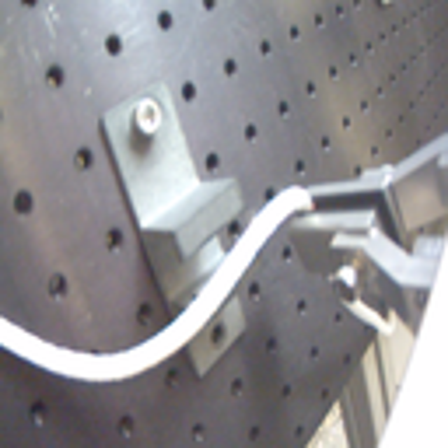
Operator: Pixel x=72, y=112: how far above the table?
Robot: Its height is 0.0 inches.
